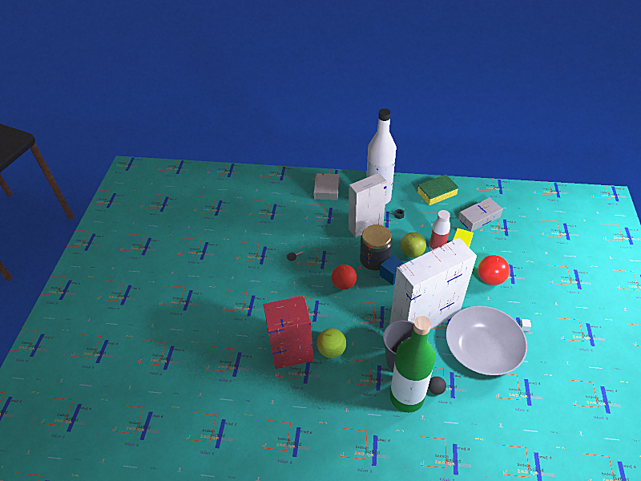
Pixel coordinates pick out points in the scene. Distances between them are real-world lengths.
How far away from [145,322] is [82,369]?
17.6cm

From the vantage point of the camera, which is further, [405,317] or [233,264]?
[233,264]

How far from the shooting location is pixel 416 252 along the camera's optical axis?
1.436m

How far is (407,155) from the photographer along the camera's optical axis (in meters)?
2.751

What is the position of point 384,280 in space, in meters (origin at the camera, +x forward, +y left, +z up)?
(1.428, -0.165, -0.105)

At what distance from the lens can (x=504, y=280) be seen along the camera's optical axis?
4.519 ft

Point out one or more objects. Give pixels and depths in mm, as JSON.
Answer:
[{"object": "box", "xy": [326, 186], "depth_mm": 1625}, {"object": "bottle", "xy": [440, 230], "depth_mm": 1412}, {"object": "block", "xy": [389, 268], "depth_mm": 1396}, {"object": "ball", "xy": [437, 385], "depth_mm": 1195}]

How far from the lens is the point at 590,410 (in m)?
1.189

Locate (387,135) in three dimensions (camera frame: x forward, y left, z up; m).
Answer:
(1.444, -0.175, 0.276)

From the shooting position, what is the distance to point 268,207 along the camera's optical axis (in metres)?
1.614

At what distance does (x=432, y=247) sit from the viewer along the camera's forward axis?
1472mm

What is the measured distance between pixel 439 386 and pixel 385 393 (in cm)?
12.1

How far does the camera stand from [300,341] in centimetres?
120.6

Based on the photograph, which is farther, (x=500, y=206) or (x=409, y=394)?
(x=500, y=206)

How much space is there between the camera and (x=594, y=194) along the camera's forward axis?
1.614 metres

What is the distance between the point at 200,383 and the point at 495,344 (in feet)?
2.264

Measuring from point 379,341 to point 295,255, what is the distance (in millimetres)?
338

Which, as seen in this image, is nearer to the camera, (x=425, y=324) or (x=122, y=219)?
(x=425, y=324)
